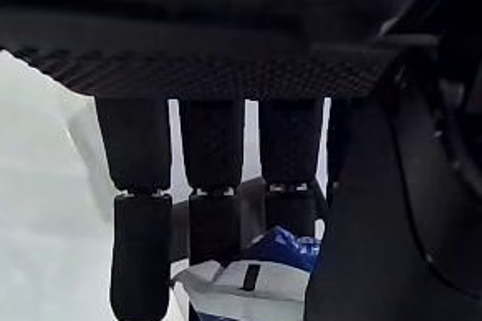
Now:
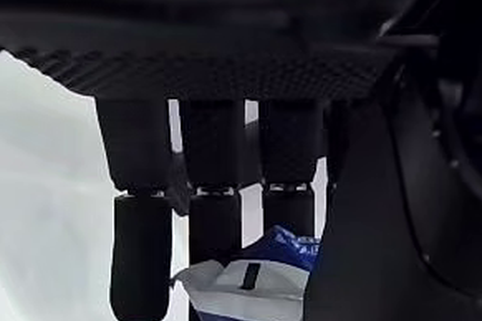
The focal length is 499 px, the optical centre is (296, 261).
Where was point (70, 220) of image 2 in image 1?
[33, 274]
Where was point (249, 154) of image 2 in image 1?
moved
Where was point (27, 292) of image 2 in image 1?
out of view
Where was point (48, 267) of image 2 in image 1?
[5, 320]
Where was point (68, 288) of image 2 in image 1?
out of view
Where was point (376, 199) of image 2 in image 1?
on the gripper
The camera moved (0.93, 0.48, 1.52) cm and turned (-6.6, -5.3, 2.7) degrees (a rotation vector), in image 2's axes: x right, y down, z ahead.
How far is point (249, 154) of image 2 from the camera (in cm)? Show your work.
In image 1: it moved, so can't triangulate
Depth ≈ 13.5 cm
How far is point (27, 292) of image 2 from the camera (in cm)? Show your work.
In image 1: out of view, so can't triangulate
Depth ≈ 41.9 cm
